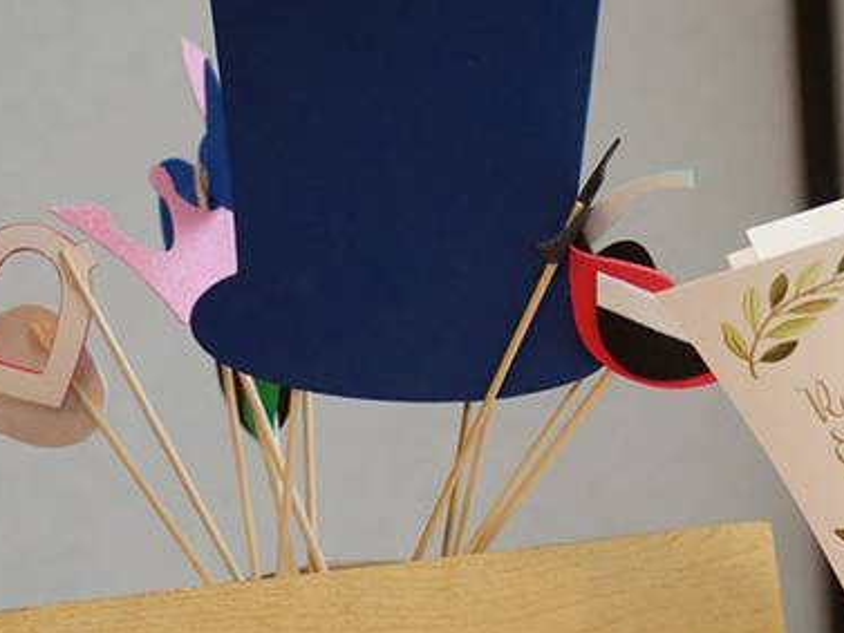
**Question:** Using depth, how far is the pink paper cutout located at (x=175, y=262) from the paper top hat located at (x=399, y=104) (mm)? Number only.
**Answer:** 138

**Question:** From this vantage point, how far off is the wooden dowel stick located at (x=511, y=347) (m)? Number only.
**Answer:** 1.072

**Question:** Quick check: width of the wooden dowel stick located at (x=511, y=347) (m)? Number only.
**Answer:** 0.004

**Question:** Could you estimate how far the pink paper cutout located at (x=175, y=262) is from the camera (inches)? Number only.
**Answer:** 44.5

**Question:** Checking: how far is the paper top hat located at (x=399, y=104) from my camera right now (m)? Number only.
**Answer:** 1.041

